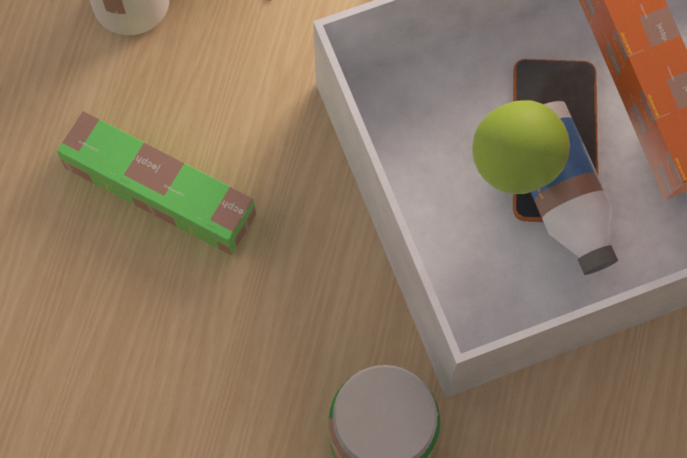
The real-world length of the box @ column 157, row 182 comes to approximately 170 millimeters.
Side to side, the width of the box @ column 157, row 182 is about 51 millimeters.
